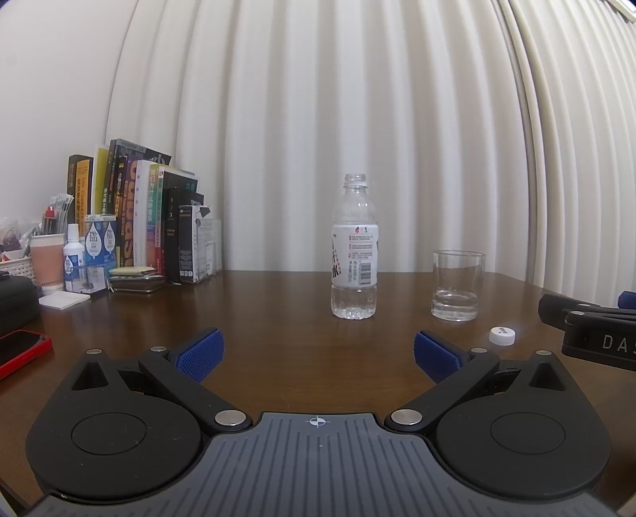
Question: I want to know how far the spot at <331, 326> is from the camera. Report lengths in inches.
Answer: approximately 13.5 in

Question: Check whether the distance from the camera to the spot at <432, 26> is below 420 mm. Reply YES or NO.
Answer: NO

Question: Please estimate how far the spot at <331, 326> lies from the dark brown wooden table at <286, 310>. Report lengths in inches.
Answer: approximately 3.4 in

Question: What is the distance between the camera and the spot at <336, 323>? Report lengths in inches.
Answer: approximately 14.0 in

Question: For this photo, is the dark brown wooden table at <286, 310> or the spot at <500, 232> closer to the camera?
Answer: the dark brown wooden table at <286, 310>

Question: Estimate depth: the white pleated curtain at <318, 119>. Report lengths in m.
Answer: approximately 0.711 m

